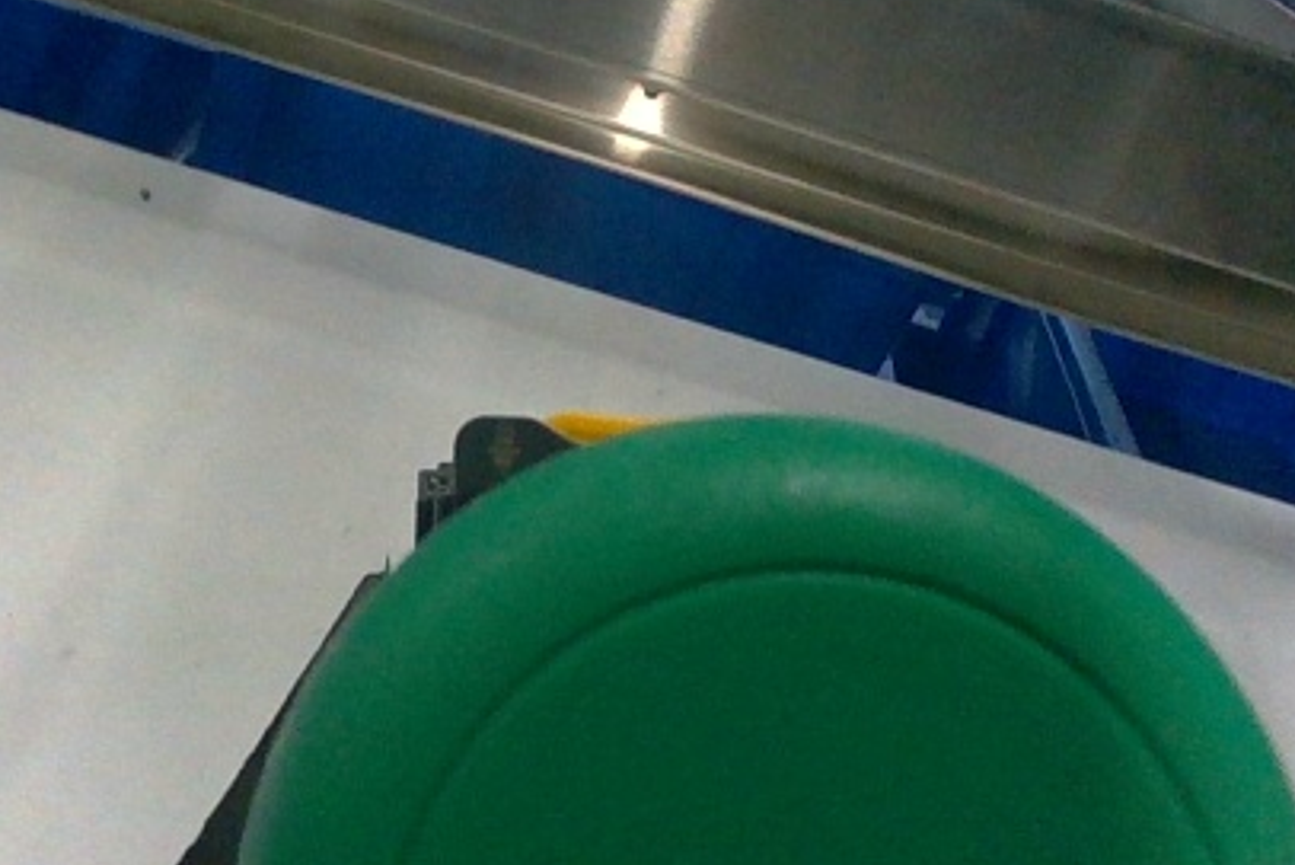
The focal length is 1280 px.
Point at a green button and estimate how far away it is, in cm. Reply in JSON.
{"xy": [789, 789], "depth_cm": 6.2}
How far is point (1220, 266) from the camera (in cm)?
41.9
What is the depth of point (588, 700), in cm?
6.4
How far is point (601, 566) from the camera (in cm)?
6.4
